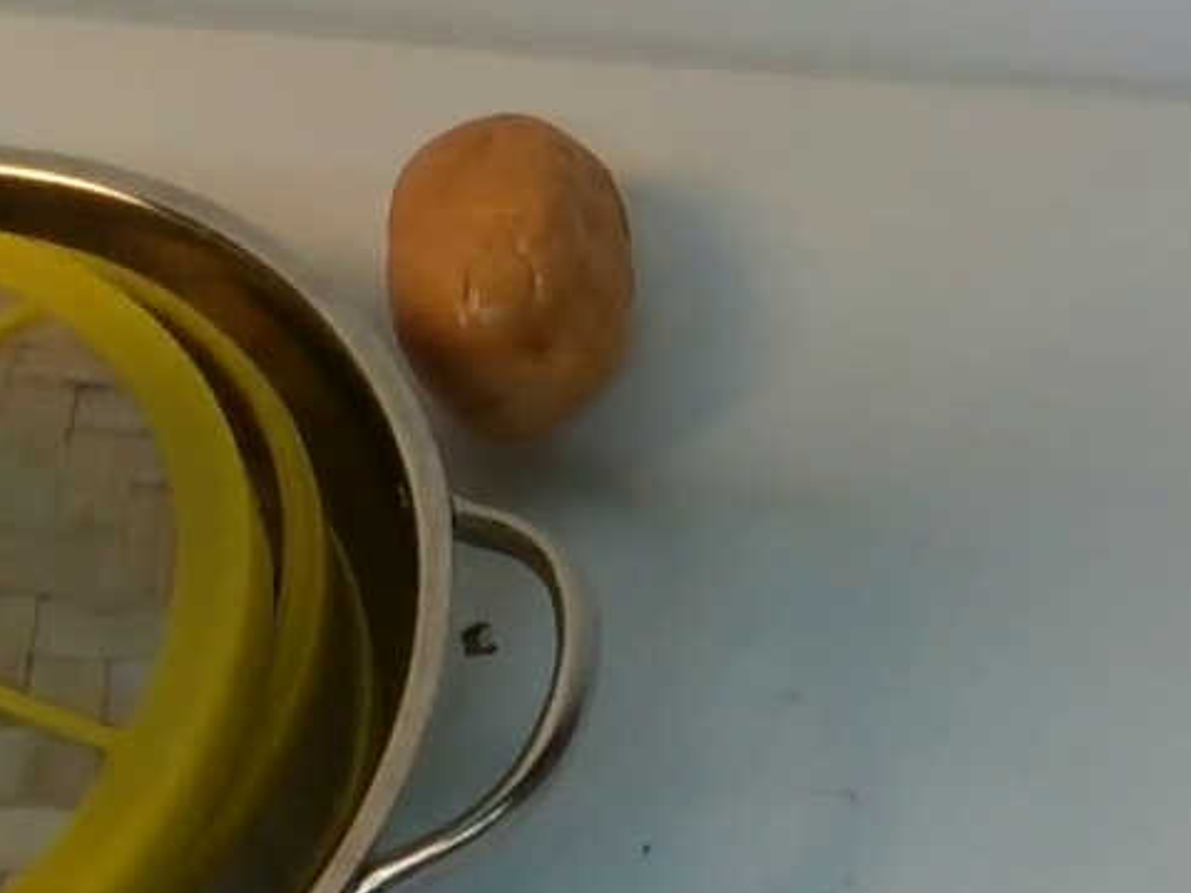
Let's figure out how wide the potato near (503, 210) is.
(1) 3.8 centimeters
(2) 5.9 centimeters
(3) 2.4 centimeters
2

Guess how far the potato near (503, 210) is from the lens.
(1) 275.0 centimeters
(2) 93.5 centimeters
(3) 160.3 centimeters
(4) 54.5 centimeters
4

